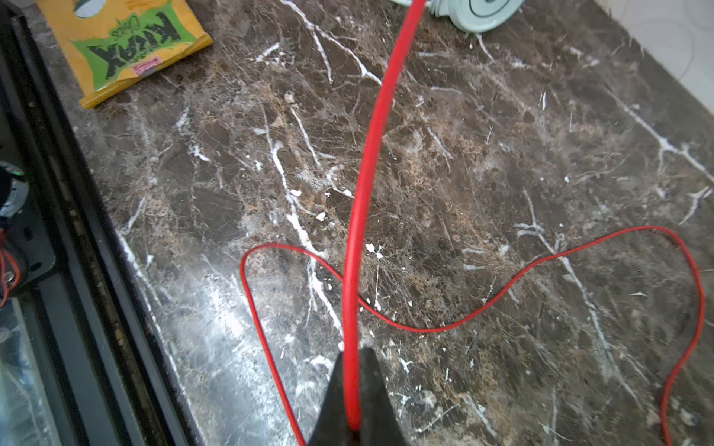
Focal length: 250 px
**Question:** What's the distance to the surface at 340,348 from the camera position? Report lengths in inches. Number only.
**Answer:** 9.7

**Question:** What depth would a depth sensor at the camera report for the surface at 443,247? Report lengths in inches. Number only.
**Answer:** 10.8

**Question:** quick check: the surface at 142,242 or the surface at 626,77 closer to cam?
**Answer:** surface at 142,242

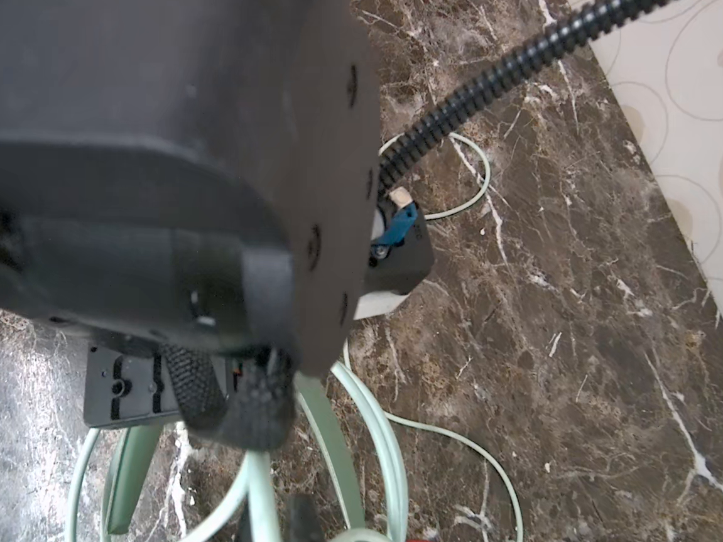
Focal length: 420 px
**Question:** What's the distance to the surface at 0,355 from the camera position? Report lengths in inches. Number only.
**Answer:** 11.6

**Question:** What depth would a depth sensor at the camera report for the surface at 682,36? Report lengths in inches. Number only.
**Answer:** 19.6

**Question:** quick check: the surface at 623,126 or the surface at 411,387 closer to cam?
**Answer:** surface at 411,387

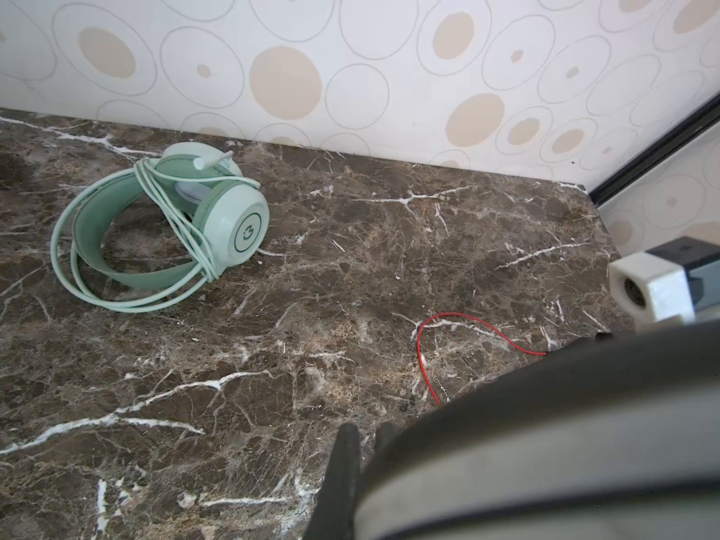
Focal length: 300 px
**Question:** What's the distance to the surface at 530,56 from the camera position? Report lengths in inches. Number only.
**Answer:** 18.1

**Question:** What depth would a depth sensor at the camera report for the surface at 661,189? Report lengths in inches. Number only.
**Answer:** 25.2

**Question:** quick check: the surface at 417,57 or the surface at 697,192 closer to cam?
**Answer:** surface at 417,57

